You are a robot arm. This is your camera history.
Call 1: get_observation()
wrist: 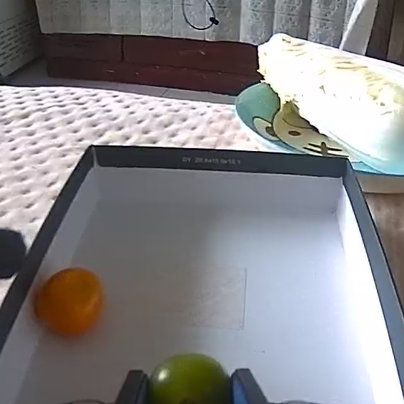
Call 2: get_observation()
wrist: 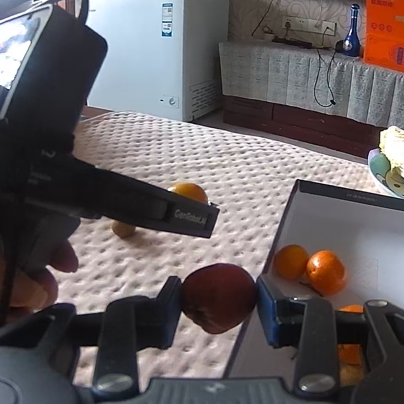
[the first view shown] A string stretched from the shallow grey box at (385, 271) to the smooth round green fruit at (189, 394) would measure 6 inches.
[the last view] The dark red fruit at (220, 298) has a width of 1 inch.
